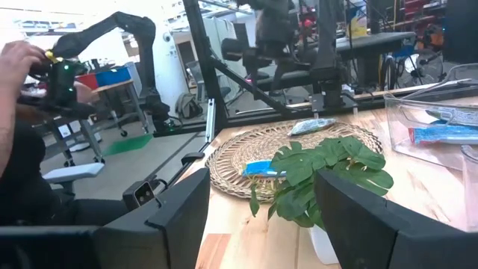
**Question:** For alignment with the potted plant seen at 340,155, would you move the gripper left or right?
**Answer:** Right.

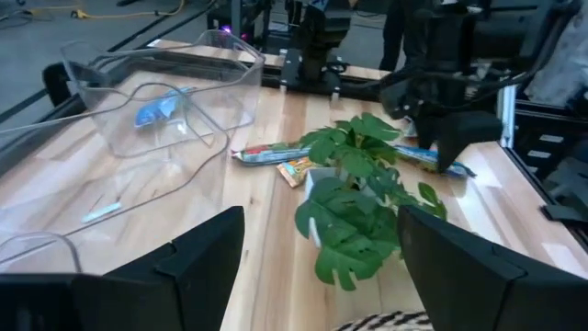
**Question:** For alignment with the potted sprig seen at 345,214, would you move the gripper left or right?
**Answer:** Right.

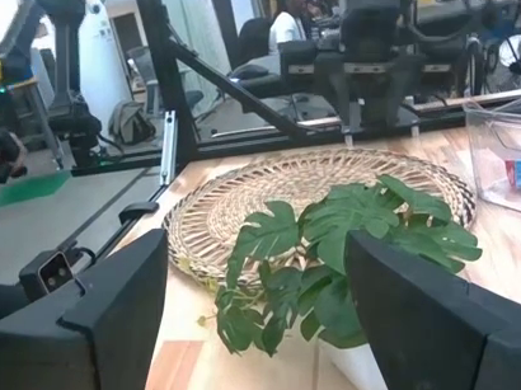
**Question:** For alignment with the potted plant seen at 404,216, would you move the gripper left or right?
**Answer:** Right.

